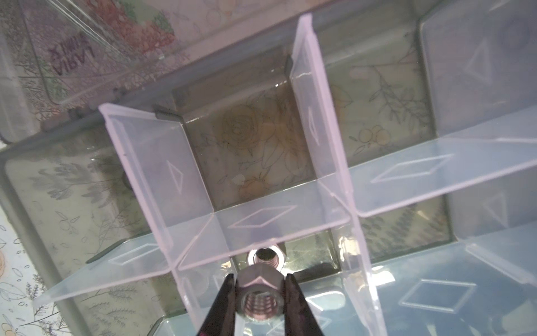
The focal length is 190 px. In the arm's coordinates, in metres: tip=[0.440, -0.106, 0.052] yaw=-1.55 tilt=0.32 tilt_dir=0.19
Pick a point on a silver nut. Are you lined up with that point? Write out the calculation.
Silver nut: at (258, 302)
Where the gripper would land: (263, 280)
Error right in the picture ~ -0.001 m
Error up in the picture ~ -0.004 m
Picture right, in the arm's axes = (cos(yaw), sin(yaw)) = (cos(-1.55), sin(-1.55)) = (0.021, -1.000)
Picture up, in the arm's axes = (-sin(yaw), cos(yaw)) = (1.000, 0.021)
Move = error right * picture right + error up * picture up = -0.001 * (0.021, -1.000) + (-0.004) * (1.000, 0.021) = (-0.004, 0.001) m
Goal = tip + move = (0.440, -0.106) + (-0.004, 0.001) = (0.436, -0.105) m
Distance to move = sqrt((-0.004)**2 + 0.001**2) = 0.004 m
Lined up (within 0.02 m)? 0.004 < 0.02, so yes
